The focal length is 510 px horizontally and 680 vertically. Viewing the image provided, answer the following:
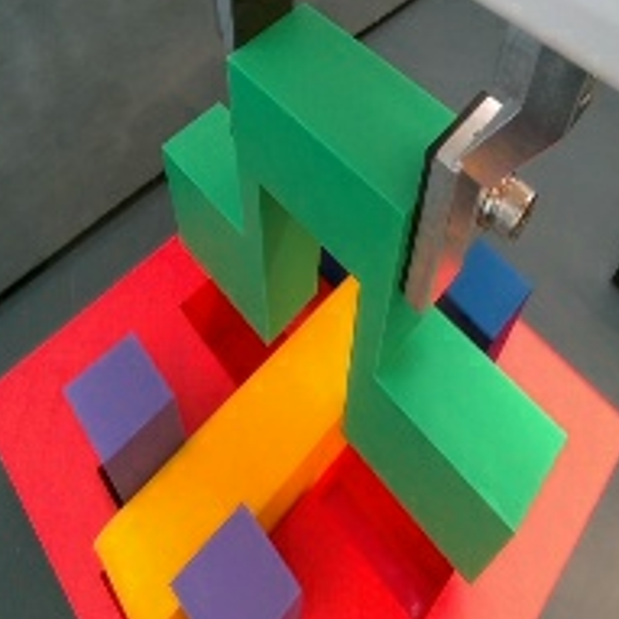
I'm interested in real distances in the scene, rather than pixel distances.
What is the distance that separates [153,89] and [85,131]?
0.055m

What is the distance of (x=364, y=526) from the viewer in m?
0.271

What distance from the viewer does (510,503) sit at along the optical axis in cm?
14.4

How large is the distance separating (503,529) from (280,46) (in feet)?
0.395

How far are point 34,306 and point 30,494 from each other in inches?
5.48

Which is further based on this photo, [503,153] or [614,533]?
[614,533]

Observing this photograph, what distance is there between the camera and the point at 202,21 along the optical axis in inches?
15.34

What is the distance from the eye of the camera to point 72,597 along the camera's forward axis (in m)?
0.205

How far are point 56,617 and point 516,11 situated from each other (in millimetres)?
280

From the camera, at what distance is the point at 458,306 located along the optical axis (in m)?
0.213

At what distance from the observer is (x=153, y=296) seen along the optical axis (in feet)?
0.898

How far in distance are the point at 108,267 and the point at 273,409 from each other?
7.48 inches

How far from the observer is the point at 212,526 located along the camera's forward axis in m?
0.194

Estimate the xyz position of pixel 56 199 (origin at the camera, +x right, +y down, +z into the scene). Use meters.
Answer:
(-0.173, -0.057, 0.343)

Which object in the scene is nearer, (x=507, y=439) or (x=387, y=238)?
(x=387, y=238)

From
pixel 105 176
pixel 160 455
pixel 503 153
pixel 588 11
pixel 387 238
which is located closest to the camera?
pixel 588 11

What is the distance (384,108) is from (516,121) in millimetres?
45

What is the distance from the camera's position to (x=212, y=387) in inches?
9.88

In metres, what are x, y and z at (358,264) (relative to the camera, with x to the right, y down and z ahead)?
(0.013, -0.009, 0.137)

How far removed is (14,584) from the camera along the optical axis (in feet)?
0.843

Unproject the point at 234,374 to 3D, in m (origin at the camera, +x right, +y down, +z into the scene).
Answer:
(-0.045, 0.029, 0.308)

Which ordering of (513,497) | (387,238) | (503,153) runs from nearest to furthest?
1. (503,153)
2. (387,238)
3. (513,497)

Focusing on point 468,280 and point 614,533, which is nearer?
point 468,280
